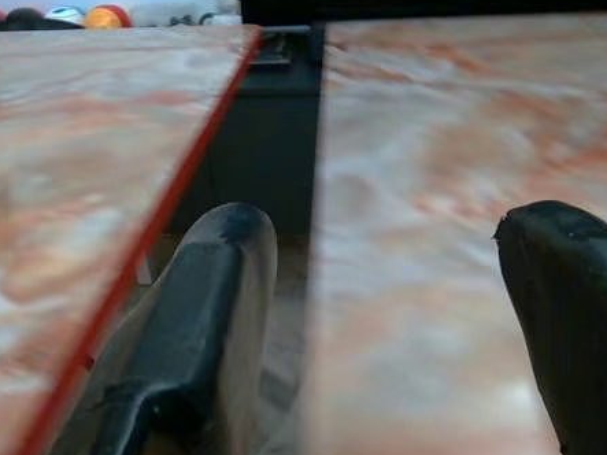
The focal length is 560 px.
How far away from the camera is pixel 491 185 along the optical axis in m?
0.363

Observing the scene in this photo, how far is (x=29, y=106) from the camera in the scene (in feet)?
1.840

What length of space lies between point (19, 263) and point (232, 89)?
360 mm

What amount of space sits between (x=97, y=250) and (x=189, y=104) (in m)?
0.259

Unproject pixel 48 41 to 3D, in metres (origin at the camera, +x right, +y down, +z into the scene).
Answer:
(-0.395, -0.288, 0.866)

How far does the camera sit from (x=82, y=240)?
0.335m

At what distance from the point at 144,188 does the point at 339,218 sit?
0.146m

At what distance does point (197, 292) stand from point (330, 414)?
160mm

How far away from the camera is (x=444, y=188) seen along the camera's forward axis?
0.362 m

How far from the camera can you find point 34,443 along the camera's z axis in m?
0.216

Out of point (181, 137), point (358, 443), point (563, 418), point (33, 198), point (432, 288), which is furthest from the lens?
point (181, 137)

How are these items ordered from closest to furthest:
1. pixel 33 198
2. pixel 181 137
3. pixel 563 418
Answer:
pixel 563 418 < pixel 33 198 < pixel 181 137

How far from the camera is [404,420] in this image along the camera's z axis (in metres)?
0.207

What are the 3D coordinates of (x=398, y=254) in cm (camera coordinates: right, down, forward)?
(5.2, 1.5, 30.1)

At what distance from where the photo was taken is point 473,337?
24.2cm

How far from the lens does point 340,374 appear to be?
0.229 meters

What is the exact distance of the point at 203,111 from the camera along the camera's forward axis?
0.526 meters

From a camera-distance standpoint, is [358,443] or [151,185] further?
[151,185]

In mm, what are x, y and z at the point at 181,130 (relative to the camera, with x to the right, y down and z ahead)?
(-106, -84, 486)

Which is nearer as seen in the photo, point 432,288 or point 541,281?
point 541,281

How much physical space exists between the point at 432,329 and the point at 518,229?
0.530ft

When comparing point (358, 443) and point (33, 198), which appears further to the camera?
point (33, 198)

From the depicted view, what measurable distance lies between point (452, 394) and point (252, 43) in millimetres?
675
